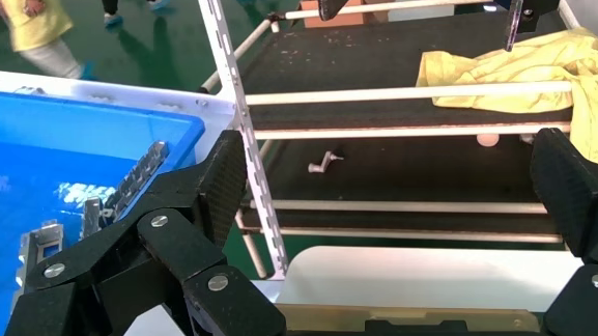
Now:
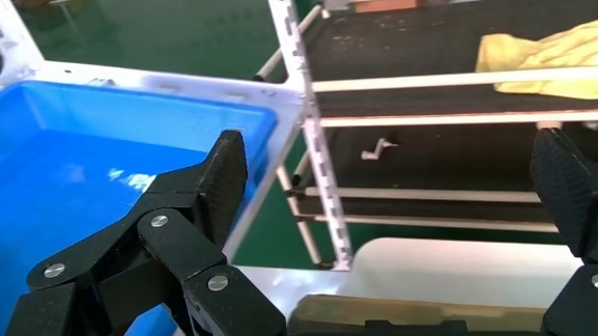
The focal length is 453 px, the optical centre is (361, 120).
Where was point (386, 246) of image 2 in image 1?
[320, 254]
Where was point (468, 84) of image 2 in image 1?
[408, 98]
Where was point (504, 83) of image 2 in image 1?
[441, 97]
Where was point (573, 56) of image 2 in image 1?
[504, 73]
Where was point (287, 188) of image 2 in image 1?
hidden
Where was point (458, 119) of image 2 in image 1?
[398, 132]
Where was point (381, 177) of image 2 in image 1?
[327, 190]
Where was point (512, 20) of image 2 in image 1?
[451, 38]
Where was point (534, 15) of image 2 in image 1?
[471, 33]
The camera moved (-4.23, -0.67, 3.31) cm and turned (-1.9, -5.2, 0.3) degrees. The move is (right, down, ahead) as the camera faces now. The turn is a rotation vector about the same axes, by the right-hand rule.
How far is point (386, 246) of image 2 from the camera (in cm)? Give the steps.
In image 1: (320, 254)
Lens distortion: small
Corrected for the turn = (320, 254) rotated by (1.9, 5.2, -0.3) degrees = (362, 237)
Disparity in x = 362 - 386 = -24 px
Pixels from centre = 362 - 361 = 1 px
Depth = (focal length · move right - pixels from centre · move ahead) / disparity = (453 · (-4.23) - 1 · 3.31) / (-24) = (-1916.19 - 3.31) / (-24) = -1919.5 / (-24) = 80.0 cm
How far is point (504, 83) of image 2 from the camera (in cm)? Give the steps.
In image 1: (441, 97)
Lens distortion: small
Corrected for the turn = (441, 97) rotated by (1.9, 5.2, -0.3) degrees = (484, 81)
Disparity in x = 484 - 504 = -20 px
Pixels from centre = 484 - 361 = 123 px
Depth = (focal length · move right - pixels from centre · move ahead) / disparity = (453 · (-4.23) - 123 · 3.31) / (-20) = (-1916.19 - 407.13) / (-20) = -2323.32 / (-20) = 116.2 cm
